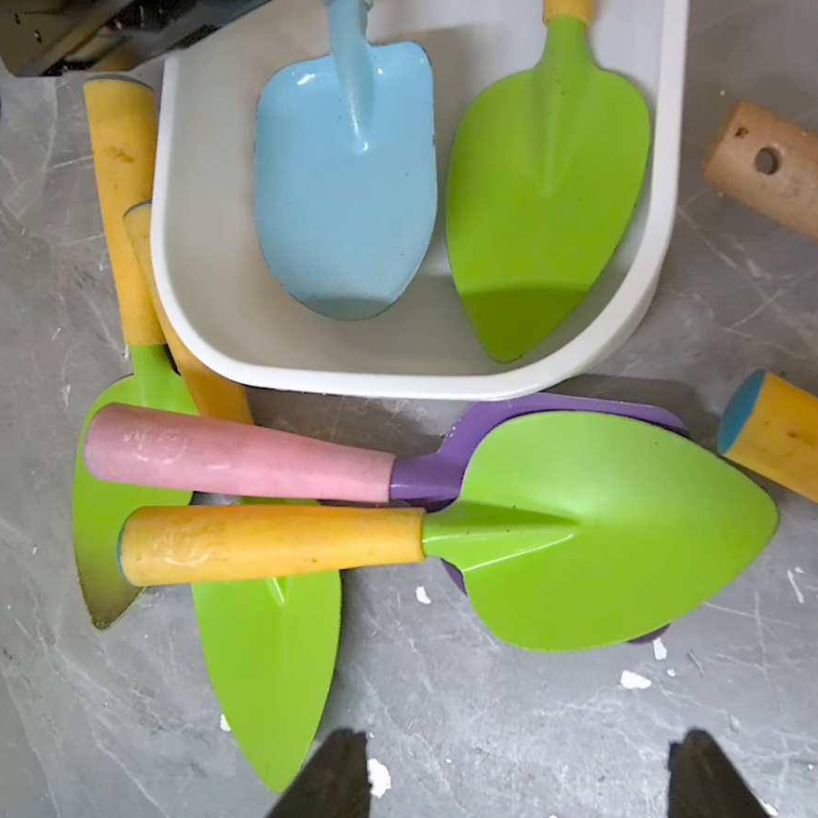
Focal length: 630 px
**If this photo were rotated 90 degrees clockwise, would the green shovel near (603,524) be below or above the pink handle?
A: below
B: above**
A: below

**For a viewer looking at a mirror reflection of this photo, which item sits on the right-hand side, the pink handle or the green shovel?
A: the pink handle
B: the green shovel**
A: the pink handle

